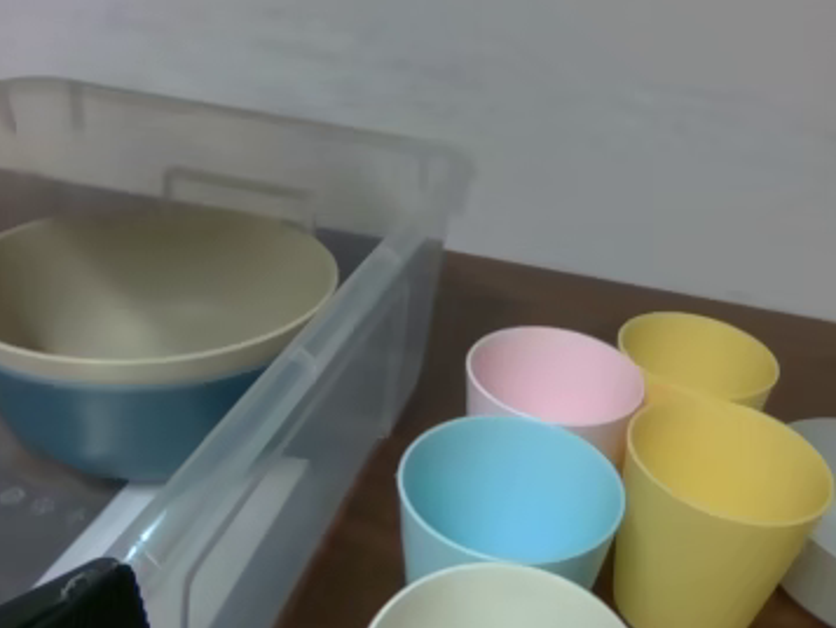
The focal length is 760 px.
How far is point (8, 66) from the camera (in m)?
0.620
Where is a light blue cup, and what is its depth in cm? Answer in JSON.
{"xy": [511, 486], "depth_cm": 29.5}
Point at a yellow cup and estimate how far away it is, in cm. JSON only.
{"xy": [724, 472], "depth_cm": 32.2}
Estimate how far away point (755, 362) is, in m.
0.368
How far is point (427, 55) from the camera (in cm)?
55.4
